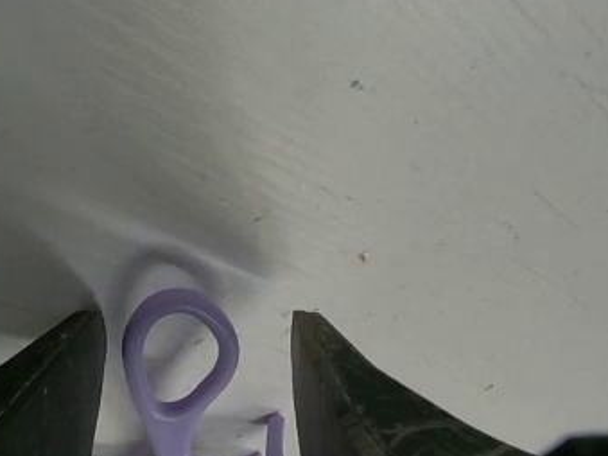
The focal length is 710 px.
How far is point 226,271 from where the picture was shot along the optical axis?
152 millimetres

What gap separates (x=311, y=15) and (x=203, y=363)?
8.8 centimetres

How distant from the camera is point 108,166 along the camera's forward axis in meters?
0.123

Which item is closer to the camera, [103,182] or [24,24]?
[24,24]

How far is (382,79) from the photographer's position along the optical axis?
13.6 centimetres

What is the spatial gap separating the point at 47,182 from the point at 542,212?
0.124 m

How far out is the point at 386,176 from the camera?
0.504 ft

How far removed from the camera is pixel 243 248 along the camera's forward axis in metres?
0.150

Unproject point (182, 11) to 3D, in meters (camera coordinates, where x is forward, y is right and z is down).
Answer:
(0.111, -0.019, -0.034)

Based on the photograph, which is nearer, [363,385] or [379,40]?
[363,385]

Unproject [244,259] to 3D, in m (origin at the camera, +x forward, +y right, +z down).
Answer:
(0.152, -0.013, 0.007)

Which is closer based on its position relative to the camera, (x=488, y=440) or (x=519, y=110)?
(x=488, y=440)

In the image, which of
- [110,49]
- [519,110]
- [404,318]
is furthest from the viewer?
[404,318]

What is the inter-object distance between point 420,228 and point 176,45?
0.261 feet

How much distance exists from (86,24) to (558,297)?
0.534ft

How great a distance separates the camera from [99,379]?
144 mm

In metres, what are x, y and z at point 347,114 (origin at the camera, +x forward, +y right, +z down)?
(0.138, 0.008, -0.022)

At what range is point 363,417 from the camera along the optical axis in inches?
3.45

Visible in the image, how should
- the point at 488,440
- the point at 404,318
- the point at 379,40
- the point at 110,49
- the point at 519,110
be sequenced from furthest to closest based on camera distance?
the point at 404,318 → the point at 519,110 → the point at 379,40 → the point at 110,49 → the point at 488,440

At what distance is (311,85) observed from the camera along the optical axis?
130 mm

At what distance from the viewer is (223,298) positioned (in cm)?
15.7

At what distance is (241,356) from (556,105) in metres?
0.092

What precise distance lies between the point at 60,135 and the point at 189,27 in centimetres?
2.8
